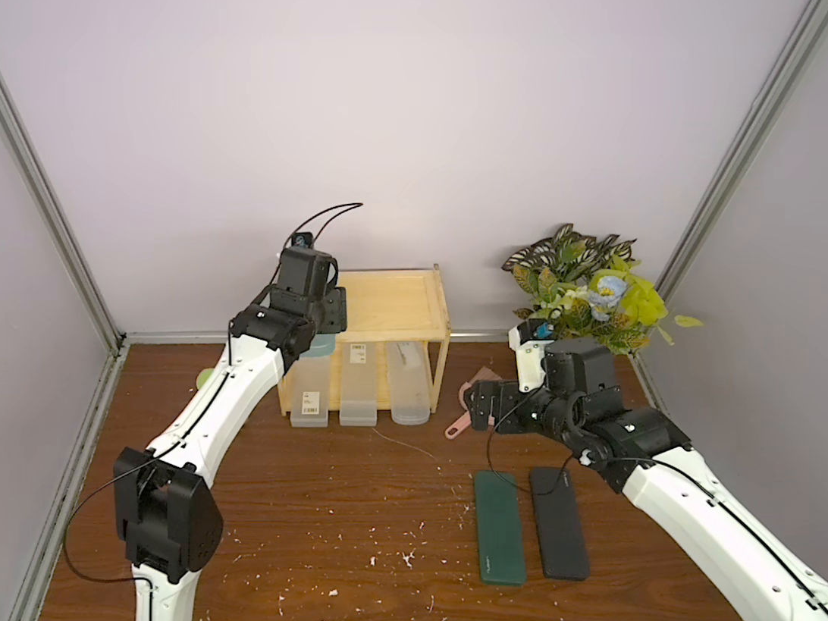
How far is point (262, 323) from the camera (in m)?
0.647
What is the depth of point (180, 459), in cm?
53.4
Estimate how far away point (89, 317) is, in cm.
118.0
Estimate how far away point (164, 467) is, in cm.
54.1
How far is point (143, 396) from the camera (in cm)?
113.9
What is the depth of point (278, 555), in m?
0.917
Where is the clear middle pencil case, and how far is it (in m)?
(358, 362), 1.134 m
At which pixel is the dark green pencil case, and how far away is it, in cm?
(499, 522), 94.7 cm
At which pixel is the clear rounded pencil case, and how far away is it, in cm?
(408, 363), 114.6 cm
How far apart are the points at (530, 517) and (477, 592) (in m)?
0.168
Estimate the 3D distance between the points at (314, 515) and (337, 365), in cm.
33.3
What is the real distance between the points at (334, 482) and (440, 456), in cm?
20.7
